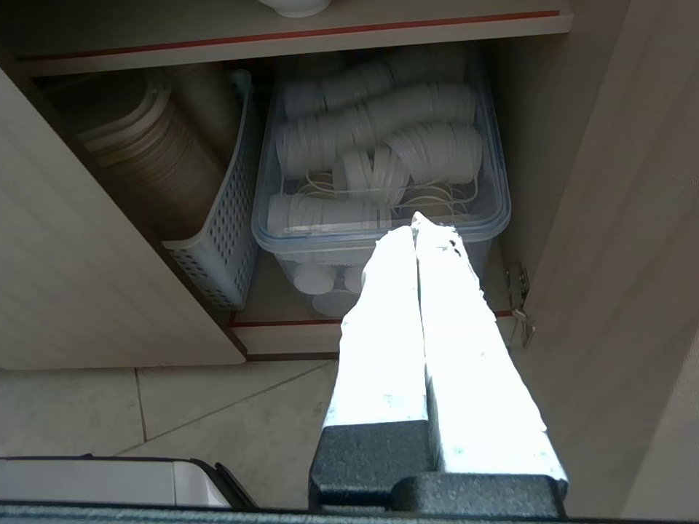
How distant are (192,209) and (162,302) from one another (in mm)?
130

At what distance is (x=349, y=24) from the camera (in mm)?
405

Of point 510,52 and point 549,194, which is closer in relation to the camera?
point 549,194

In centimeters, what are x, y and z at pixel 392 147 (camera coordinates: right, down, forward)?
(5.6, -14.7, 59.7)

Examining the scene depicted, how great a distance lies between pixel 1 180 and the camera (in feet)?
1.28

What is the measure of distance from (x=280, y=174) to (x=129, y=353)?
0.35 metres

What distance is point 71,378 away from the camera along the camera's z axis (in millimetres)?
812

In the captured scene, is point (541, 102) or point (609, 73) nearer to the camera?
point (609, 73)

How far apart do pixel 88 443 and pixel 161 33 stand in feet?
2.05

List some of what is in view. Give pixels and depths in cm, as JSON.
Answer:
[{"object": "perforated basket", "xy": [222, 248], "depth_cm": 64.5}, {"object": "shelf", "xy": [295, 33], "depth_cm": 40.7}]

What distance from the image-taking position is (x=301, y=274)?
62.0cm

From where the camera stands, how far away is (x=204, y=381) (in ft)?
2.55

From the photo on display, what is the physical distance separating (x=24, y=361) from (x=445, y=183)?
68.7 cm

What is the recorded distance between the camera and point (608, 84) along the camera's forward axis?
0.30m

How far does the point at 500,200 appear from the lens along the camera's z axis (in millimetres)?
511

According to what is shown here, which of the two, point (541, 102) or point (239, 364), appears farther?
point (239, 364)

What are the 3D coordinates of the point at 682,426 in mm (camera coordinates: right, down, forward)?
(196, 97, 262)

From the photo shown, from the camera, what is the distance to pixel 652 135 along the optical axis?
0.25 meters
